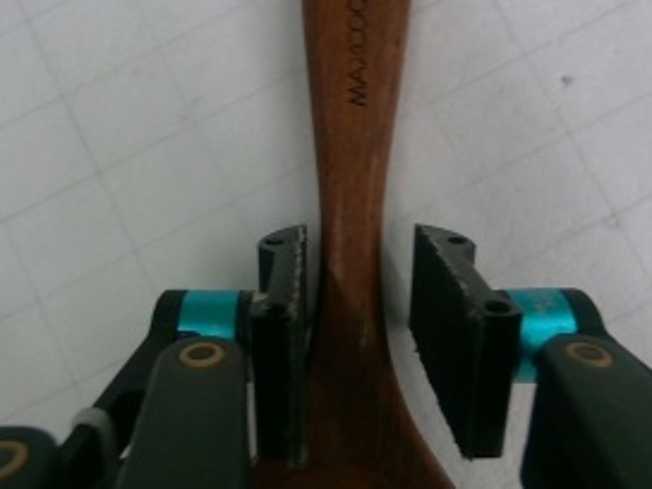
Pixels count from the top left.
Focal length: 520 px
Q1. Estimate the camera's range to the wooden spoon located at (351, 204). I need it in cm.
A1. about 9.2 cm

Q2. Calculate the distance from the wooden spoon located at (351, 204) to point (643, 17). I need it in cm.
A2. about 7.9 cm

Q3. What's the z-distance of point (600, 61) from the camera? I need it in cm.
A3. about 11.3 cm

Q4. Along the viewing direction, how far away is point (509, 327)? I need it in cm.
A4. about 6.7 cm

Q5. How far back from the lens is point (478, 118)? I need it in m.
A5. about 0.112 m

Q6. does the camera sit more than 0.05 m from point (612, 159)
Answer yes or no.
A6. yes

